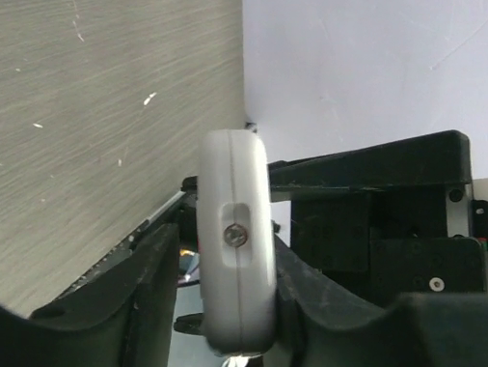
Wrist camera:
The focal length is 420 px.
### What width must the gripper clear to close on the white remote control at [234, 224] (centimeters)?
1.7 cm

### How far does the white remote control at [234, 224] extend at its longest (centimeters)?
5.3 cm

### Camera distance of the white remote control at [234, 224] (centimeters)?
9.9 cm

